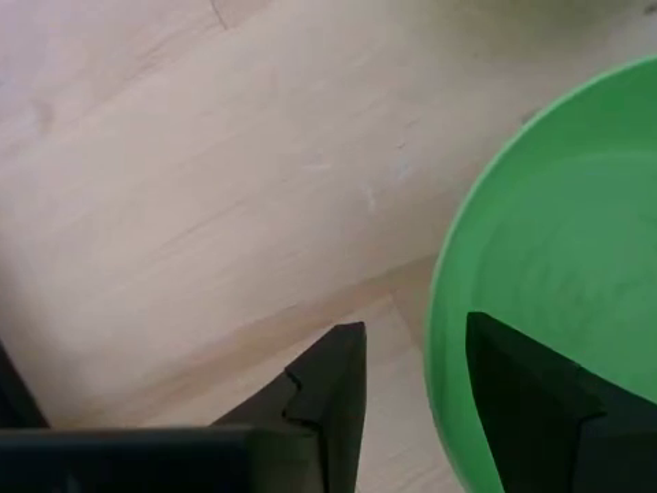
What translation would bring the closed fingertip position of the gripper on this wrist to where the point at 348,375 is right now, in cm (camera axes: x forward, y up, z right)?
(-3.3, -0.2, -1.7)

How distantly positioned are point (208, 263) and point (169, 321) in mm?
24

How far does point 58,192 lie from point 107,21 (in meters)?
0.057

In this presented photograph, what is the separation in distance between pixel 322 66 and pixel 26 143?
10.1 centimetres

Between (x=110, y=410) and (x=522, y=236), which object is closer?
(x=522, y=236)

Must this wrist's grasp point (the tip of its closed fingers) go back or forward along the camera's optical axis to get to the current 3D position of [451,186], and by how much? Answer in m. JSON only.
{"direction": "forward", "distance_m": 0.025}

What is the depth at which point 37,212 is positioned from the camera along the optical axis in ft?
0.514

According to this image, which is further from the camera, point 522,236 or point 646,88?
point 522,236

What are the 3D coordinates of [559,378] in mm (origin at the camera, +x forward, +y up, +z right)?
(65, -20, 36)

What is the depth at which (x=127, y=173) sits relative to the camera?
152 mm

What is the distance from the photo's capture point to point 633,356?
4.93 inches

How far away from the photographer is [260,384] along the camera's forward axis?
0.150 m

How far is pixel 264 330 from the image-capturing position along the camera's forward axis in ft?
0.487

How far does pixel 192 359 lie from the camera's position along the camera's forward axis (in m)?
0.154

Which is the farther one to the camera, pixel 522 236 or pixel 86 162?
pixel 86 162

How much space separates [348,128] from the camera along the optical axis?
137 millimetres

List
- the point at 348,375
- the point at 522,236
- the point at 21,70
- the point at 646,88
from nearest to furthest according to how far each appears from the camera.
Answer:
the point at 348,375, the point at 646,88, the point at 522,236, the point at 21,70

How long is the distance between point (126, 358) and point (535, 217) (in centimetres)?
14.1

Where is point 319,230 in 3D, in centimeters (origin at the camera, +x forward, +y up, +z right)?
(14.2, 0.5, -0.2)

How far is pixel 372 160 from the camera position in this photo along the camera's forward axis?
13.7 centimetres

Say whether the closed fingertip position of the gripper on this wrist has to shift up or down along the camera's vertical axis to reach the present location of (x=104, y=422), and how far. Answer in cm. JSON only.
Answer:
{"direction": "down", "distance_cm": 4.1}

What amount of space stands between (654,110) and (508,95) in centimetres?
3.9

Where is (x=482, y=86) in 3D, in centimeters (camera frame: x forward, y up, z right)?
(12.9, 4.8, 4.6)

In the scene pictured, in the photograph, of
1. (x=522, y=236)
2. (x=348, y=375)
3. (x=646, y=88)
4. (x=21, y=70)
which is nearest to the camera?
(x=348, y=375)

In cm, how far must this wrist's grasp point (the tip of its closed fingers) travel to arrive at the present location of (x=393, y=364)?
3.8

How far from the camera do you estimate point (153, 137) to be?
14.9 centimetres

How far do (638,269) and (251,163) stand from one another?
0.123 metres
